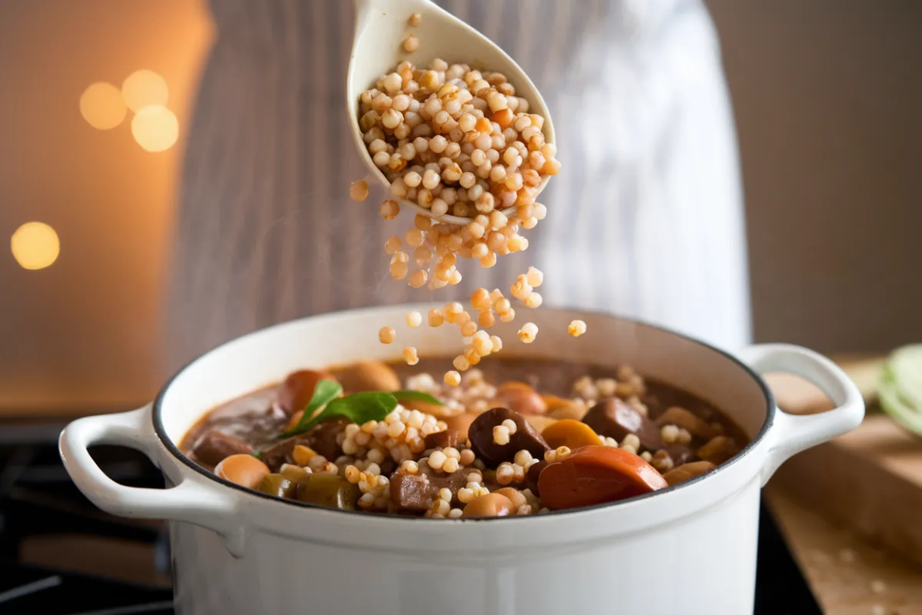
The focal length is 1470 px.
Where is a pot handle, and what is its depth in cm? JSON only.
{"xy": [143, 499], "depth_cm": 54.2}
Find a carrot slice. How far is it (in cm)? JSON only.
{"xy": [596, 477], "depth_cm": 56.3}
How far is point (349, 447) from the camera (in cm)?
64.7
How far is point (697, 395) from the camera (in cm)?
72.2
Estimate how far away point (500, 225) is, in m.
0.620
